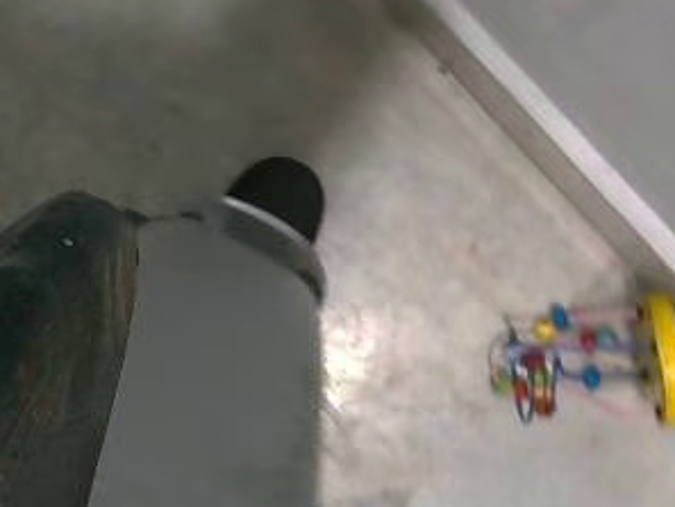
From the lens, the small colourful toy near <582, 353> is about 0.650 metres away.
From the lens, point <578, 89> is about 0.514 metres away.
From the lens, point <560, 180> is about 0.632 metres away.
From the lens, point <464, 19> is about 0.564 metres away.
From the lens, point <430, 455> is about 0.661 metres away.
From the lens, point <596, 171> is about 0.579 metres away.
